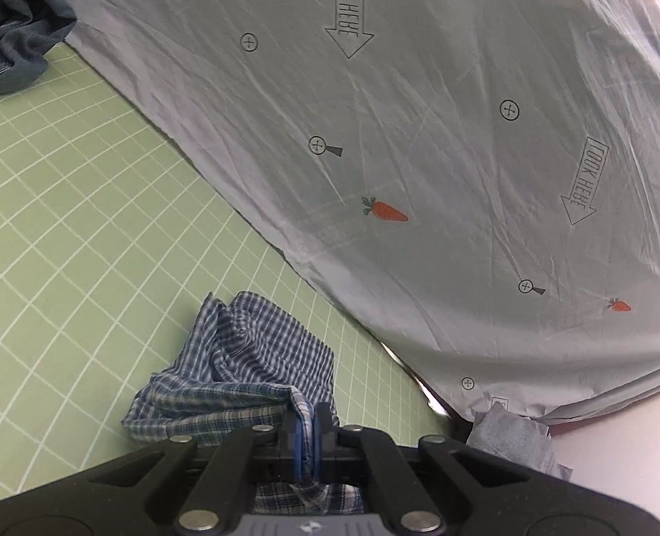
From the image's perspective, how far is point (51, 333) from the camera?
0.773 feet

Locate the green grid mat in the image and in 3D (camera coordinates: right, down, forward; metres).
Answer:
[33, 238], at (-0.259, -0.037, 0.257)

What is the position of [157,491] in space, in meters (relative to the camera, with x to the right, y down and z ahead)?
(-0.035, 0.044, 0.061)

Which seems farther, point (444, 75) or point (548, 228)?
point (548, 228)

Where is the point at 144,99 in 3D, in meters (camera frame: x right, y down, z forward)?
(-0.265, -0.259, 0.468)

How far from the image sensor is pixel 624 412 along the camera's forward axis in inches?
26.97

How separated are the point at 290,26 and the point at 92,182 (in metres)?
0.320

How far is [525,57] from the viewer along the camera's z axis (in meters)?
0.396

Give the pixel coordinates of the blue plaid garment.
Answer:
[239, 374]

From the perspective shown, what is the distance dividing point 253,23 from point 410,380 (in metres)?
0.724

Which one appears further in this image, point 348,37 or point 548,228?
point 548,228

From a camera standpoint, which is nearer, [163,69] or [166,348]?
[166,348]

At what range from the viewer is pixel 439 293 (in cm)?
65.1

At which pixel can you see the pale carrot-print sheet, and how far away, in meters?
[461, 132], 0.487 meters

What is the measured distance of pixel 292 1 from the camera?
407 mm

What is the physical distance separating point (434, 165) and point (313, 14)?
0.889 ft

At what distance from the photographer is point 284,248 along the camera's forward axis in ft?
1.941

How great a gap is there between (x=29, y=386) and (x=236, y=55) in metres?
0.480

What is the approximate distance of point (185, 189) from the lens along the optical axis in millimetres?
474

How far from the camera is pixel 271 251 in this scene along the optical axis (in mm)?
571
